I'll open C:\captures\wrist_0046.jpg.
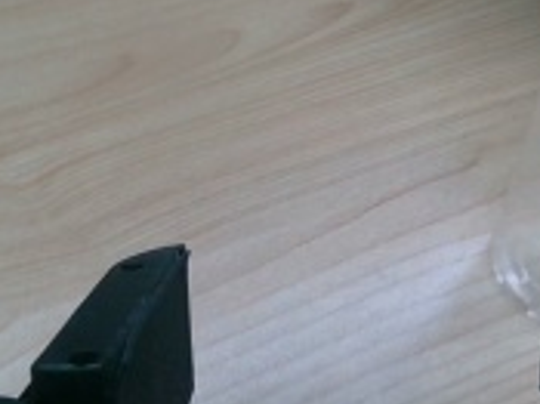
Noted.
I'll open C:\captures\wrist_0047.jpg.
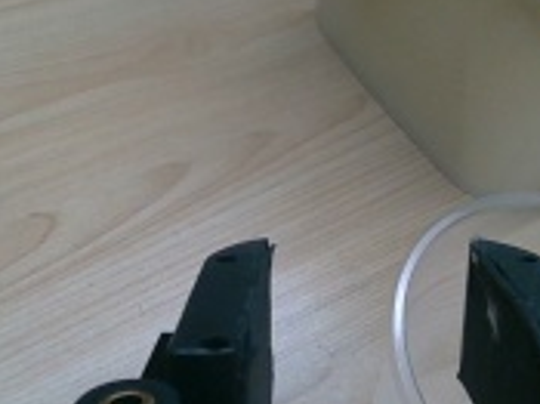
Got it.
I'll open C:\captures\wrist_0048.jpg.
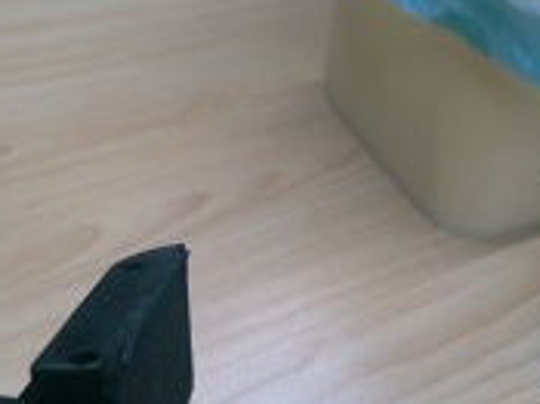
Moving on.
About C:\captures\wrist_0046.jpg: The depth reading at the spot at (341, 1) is 28.3 centimetres.
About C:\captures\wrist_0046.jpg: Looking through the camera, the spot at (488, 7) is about 28.5 centimetres away.
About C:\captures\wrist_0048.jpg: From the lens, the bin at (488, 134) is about 26.4 centimetres away.
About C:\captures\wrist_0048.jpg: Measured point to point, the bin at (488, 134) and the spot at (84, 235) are 16.8 centimetres apart.
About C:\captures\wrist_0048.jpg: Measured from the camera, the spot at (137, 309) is 8.0 centimetres away.
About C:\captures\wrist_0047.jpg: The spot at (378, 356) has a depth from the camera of 20.7 centimetres.
